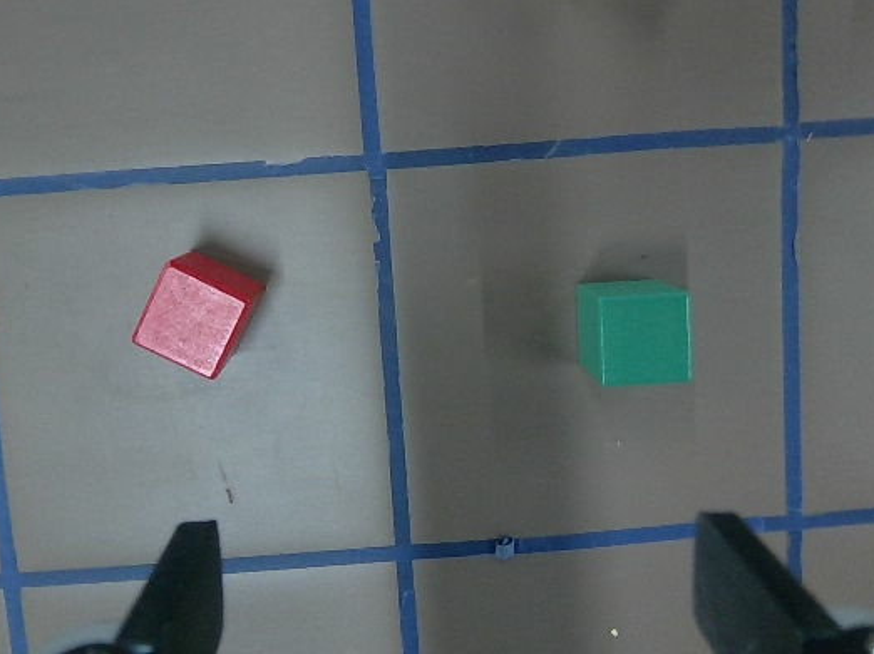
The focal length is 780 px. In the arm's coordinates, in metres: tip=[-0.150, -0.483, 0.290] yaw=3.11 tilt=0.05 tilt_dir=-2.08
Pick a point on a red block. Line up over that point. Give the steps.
Red block: pixel (203, 301)
Where the gripper would land: (405, 316)
Offset right in the image ≈ -0.108 m
Offset up in the image ≈ 0.018 m
Image right, in the arm's axes = (cos(yaw), sin(yaw)) = (cos(3.11), sin(3.11)) = (-1.000, 0.032)
Image up, in the arm's axes = (-sin(yaw), cos(yaw)) = (-0.032, -1.000)
Move = offset right × image right + offset up × image up = -0.108 × (-1.000, 0.032) + 0.018 × (-0.032, -1.000) = (0.107, -0.021) m
Goal = tip + move = (-0.150, -0.483) + (0.107, -0.021) = (-0.043, -0.504) m
Distance to move = √(0.107² + (-0.021)²) = 0.109 m
Already lined up (within 0.02 m)? 0.109 ≥ 0.02, so no
